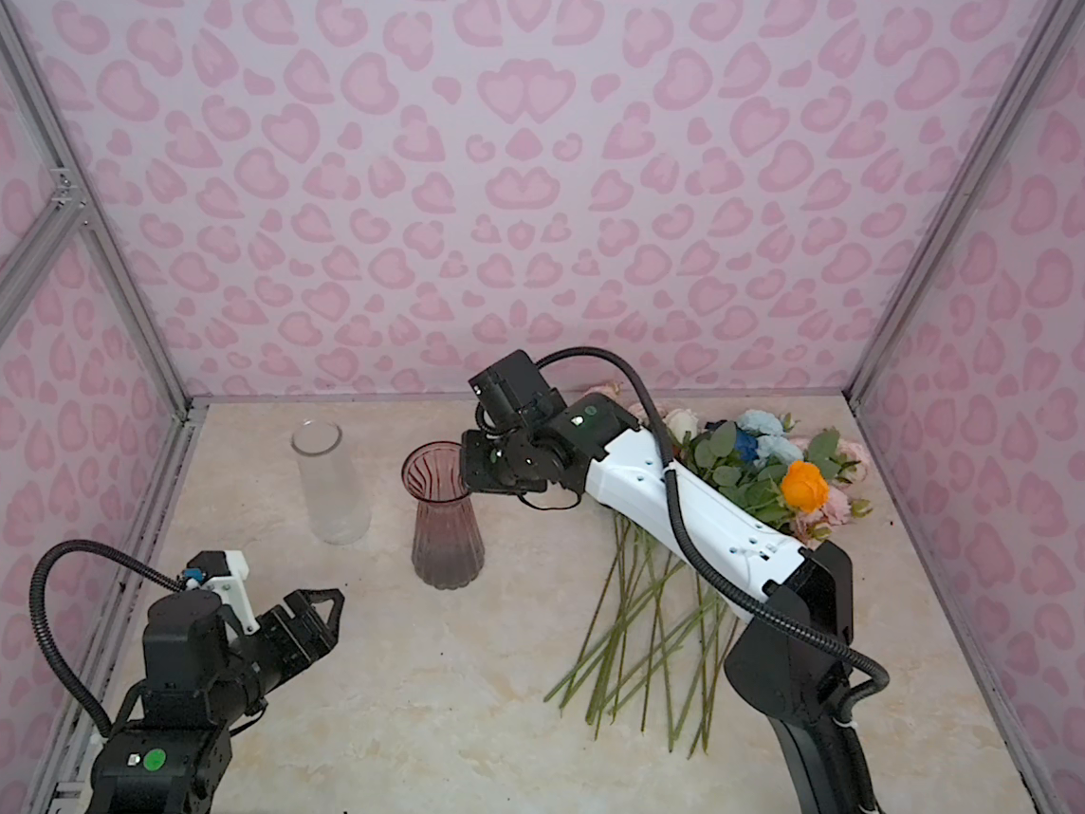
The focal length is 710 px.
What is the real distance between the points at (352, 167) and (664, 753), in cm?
85.4
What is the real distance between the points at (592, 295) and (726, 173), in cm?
25.4
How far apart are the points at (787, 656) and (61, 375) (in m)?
0.94
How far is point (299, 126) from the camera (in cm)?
92.0
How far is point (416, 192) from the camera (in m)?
0.99
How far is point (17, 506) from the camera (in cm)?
86.7
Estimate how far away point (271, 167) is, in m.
0.96
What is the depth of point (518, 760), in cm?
85.3
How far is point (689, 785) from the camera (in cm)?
83.4
